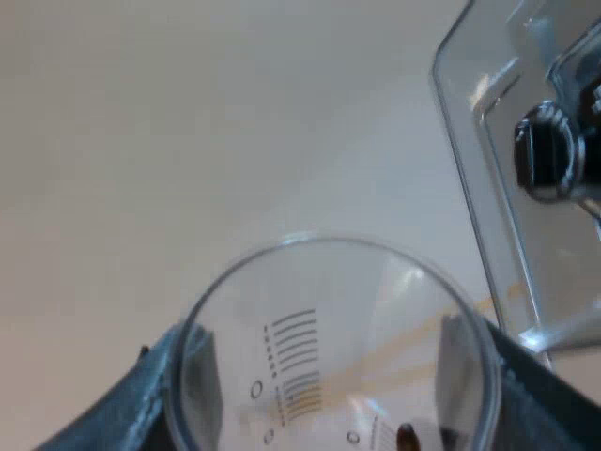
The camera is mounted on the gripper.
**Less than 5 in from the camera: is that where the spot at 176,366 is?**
Yes

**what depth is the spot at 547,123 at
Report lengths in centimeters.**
19.9

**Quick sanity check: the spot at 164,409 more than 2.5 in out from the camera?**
Yes

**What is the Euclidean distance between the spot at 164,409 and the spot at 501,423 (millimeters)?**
51

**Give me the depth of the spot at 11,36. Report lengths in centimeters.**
47.5

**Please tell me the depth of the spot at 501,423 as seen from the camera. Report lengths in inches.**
3.5

